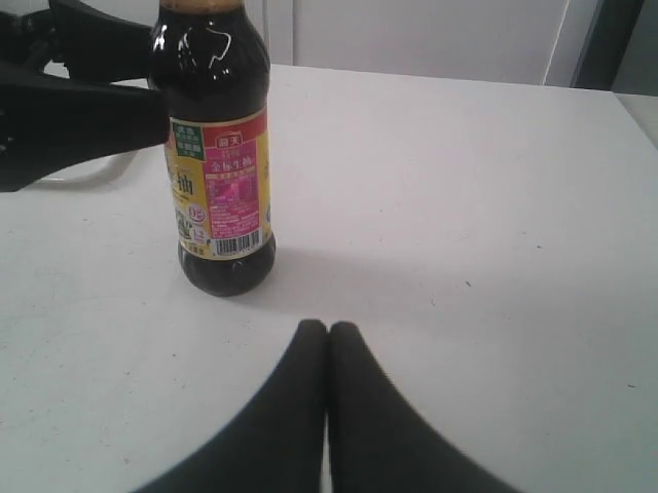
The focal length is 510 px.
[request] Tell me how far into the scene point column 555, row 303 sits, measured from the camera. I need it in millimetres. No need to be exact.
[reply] 350
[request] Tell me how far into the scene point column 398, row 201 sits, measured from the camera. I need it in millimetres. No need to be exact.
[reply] 441
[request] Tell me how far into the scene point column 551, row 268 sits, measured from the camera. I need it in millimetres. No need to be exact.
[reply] 378
